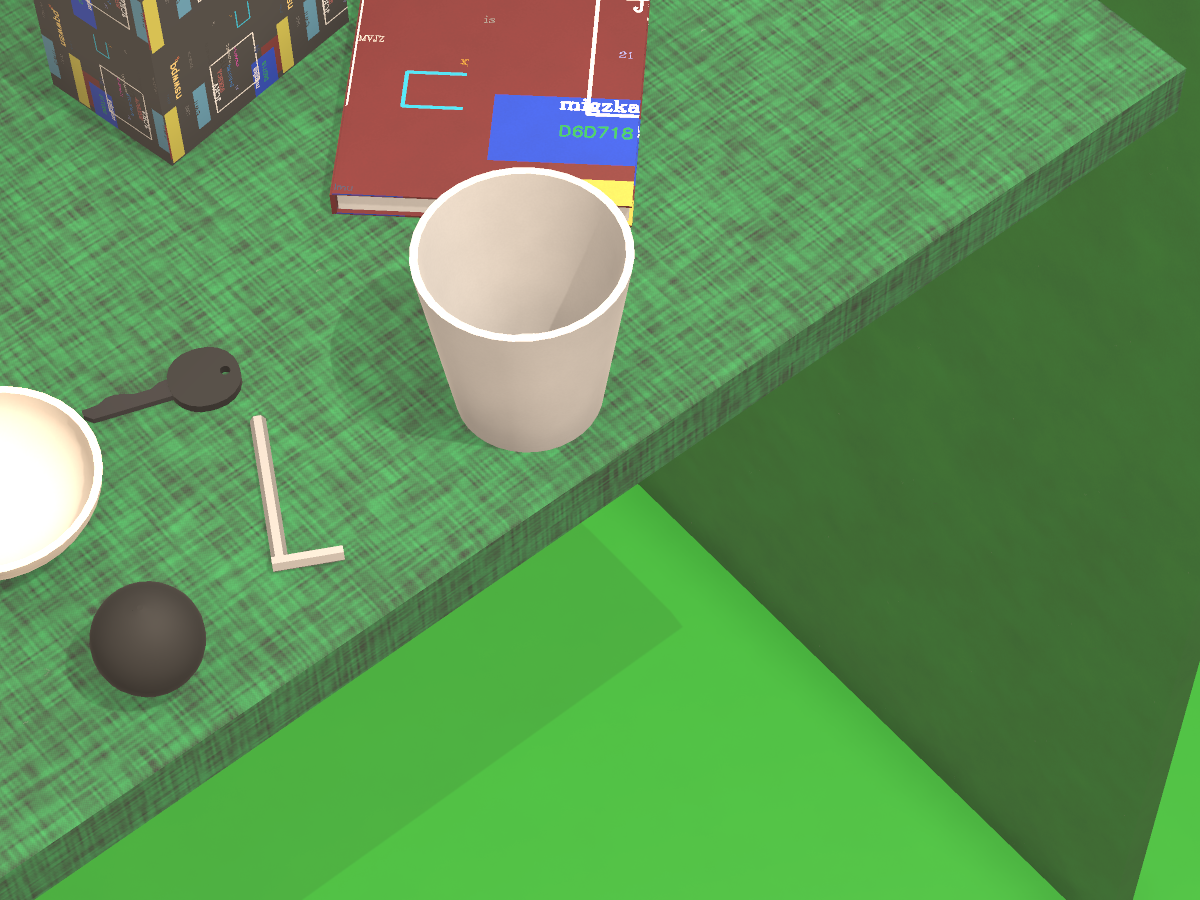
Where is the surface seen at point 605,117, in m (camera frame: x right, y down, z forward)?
(0.002, -0.131, 1.184)

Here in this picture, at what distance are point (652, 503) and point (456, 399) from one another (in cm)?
107.4

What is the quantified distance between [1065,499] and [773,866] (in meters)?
0.421

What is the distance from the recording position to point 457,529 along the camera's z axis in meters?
1.085

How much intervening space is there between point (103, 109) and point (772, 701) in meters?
0.979

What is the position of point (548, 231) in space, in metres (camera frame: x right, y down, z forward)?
(-0.019, -0.079, 1.094)

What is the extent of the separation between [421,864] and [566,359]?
100.5 centimetres

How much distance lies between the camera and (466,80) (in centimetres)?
119.6

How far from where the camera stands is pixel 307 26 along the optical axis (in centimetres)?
121.0

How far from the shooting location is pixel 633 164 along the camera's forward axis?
1.169 meters

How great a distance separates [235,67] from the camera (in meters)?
1.185

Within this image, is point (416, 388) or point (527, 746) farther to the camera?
point (527, 746)

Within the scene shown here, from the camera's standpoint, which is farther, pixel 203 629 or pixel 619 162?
pixel 619 162

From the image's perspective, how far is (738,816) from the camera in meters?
2.018

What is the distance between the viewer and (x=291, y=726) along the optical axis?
206.4cm

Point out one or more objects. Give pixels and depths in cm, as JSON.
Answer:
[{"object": "hex key", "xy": [274, 510], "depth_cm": 108.5}]

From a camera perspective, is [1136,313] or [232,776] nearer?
[1136,313]

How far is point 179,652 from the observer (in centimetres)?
102.1
